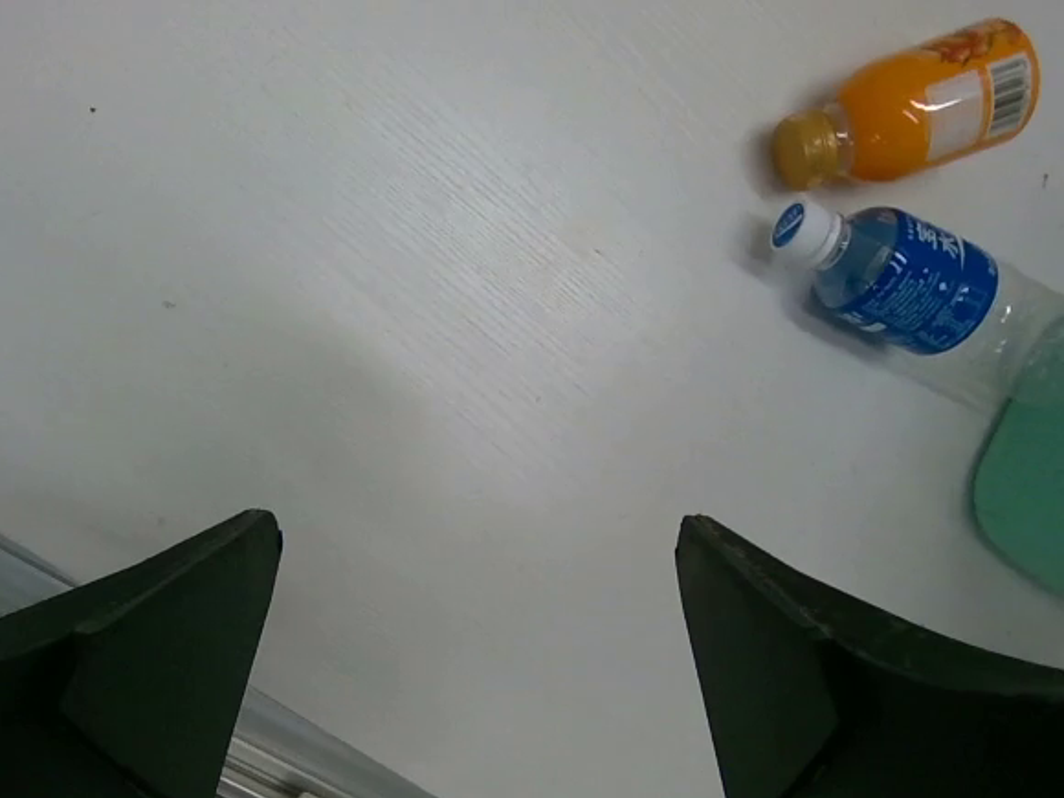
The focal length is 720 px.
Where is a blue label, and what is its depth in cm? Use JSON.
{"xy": [927, 301], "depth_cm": 37.3}
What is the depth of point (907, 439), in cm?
44.8
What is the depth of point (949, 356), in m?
0.445
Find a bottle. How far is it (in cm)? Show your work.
Location: (947, 99)
Endpoints: (886, 57), (927, 167)
Span in pixels = sqrt((927 - 886)**2 + (167 - 57)**2) = 117 px
Real span ~ 5.9 cm
Depth = focal length * real span / span in pixels = 720 * 5.9 / 117 = 36.3 cm
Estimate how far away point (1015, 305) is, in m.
0.438
